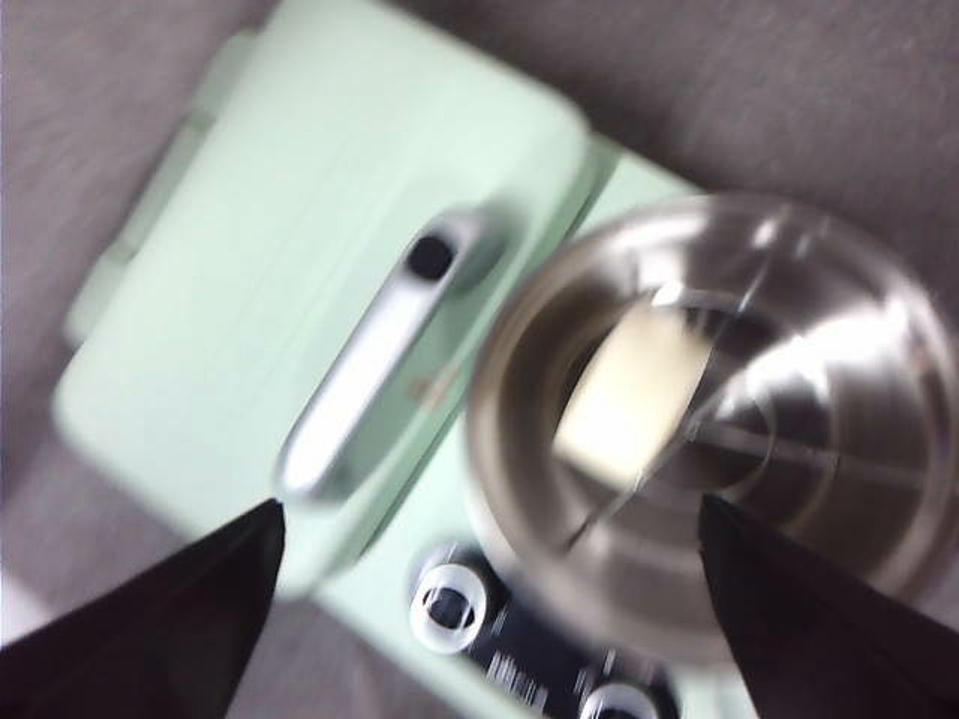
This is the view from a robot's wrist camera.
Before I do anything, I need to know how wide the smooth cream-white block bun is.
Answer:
about 4 centimetres
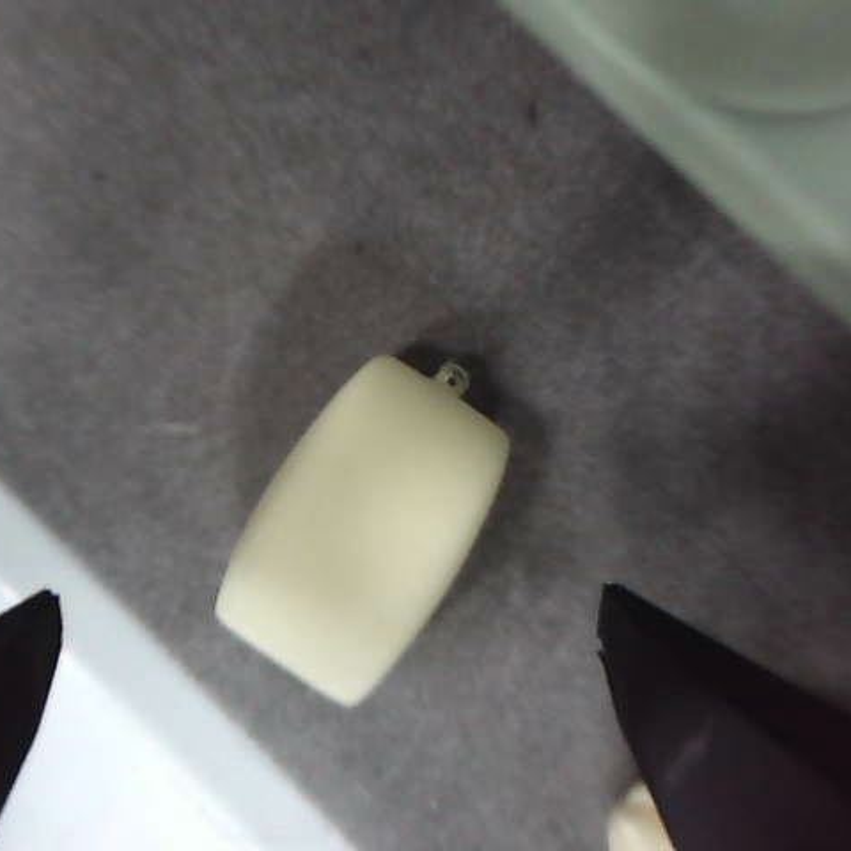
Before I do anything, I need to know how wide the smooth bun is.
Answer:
about 4 centimetres
